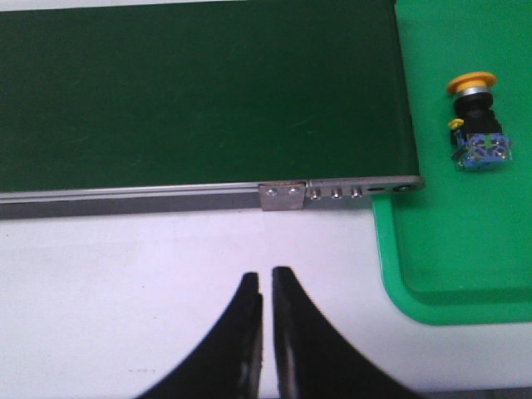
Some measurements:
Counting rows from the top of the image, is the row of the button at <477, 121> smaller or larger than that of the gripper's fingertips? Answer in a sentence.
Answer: The row number is smaller for the button at <477, 121>.
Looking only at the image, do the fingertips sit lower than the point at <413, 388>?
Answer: No.
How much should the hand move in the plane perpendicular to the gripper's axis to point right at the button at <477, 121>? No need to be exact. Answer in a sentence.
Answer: Along its own axes, the gripper should go toward the button at <477, 121> by 167 mm to the right and 8 mm up.
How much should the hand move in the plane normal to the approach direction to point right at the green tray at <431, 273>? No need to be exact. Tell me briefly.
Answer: You'd move 128 mm to the right and 101 mm down.
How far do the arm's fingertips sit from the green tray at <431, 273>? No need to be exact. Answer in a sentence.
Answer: The gap from the gripper tips to the green tray at <431, 273> is around 239 mm.
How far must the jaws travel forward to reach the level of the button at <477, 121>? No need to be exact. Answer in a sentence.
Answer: The forward distance from the fingertips along the approach axis to the button at <477, 121> is 222 mm.
